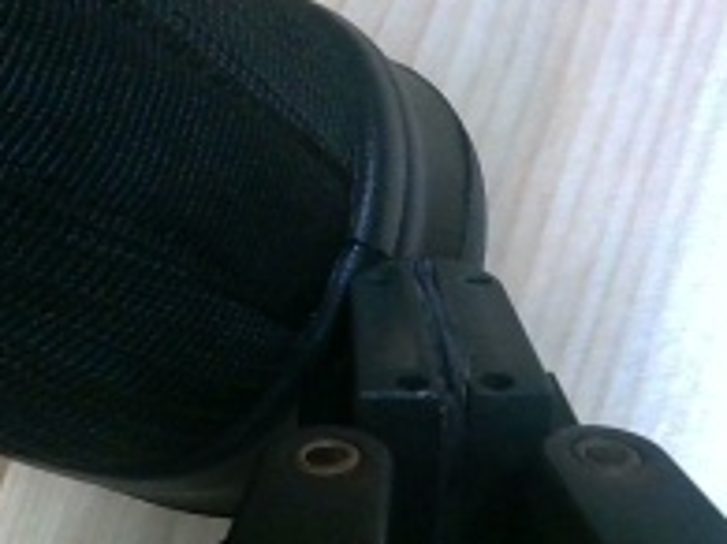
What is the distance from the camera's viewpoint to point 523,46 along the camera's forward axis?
161 mm

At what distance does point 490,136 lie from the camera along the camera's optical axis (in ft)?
0.521

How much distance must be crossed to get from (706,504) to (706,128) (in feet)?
0.328

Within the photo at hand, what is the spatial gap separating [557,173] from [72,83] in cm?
9.7

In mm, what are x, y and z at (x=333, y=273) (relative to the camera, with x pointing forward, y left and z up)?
(108, 4, 0)

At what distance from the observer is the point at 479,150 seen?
15.9cm

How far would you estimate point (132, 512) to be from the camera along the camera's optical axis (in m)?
0.162

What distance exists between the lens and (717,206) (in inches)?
5.75

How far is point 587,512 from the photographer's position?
0.066 m

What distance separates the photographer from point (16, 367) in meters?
0.105

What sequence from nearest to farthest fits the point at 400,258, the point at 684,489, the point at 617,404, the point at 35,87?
the point at 684,489
the point at 35,87
the point at 400,258
the point at 617,404

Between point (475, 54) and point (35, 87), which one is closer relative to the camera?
point (35, 87)

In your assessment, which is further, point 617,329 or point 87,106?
point 617,329

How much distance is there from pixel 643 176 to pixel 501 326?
71 mm

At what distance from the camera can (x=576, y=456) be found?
0.074 meters

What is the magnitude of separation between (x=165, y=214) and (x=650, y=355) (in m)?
0.095

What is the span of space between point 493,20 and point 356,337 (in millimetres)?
97

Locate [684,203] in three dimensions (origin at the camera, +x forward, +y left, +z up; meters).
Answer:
(0.148, -0.058, 0.012)

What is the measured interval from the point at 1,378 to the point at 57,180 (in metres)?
0.035

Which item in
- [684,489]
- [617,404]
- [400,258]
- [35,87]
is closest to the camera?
[684,489]

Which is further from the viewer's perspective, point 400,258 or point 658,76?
point 658,76

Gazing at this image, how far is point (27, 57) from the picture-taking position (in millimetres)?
90

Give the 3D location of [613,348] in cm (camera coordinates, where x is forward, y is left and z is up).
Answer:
(14.6, -4.5, -1.4)
